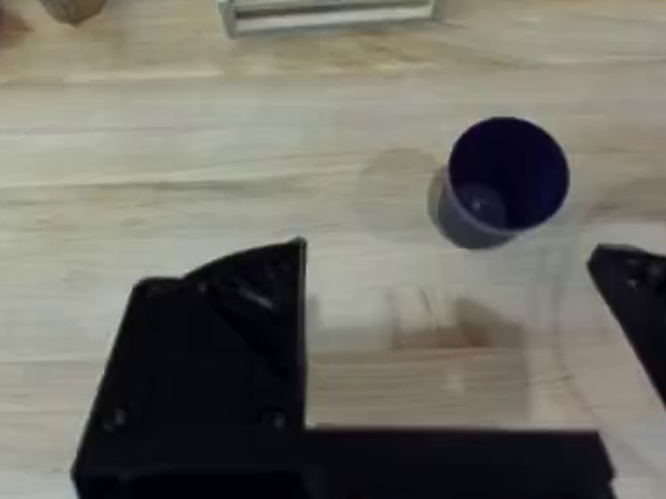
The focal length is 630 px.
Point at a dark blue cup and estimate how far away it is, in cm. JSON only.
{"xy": [505, 190], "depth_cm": 48.4}
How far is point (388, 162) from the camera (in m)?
0.512
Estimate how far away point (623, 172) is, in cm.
50.4
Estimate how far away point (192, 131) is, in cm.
52.5
